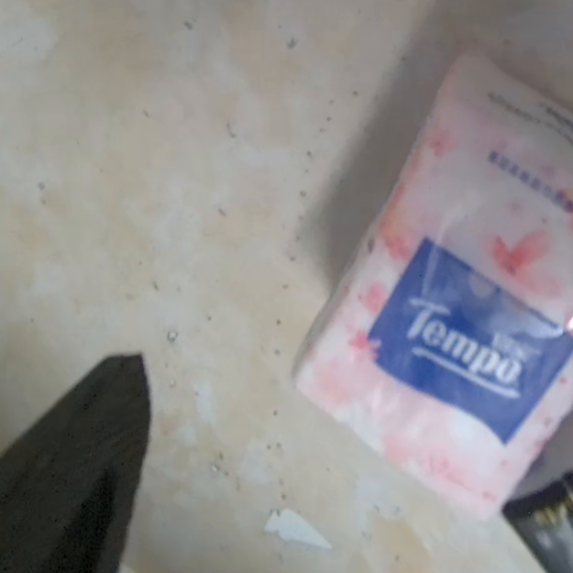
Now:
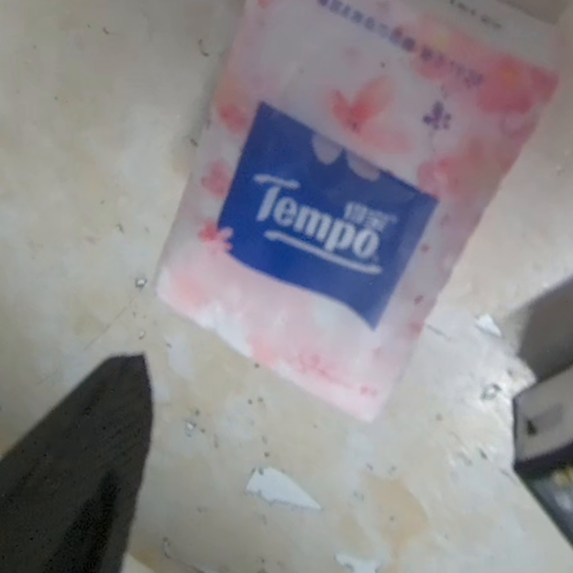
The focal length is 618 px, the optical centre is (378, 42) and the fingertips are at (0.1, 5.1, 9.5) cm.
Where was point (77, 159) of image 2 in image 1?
[118, 224]
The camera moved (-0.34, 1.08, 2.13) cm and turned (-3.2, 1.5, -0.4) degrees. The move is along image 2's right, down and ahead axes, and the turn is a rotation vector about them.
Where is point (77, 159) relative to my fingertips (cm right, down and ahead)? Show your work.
In image 1: (118, 224)
Lens distortion: small, but non-square pixels can throw off triangulation
Depth by eye ≈ 15.4 cm
Right of the camera ≈ -7.5 cm
Down from the camera ≈ 2.7 cm
Offset = (right, down, depth) − fingertips = (-7.5, 2.7, 15.4) − (0.1, 5.1, 9.5) = (-7.6, -2.4, 5.9) cm
Between the fingers? no
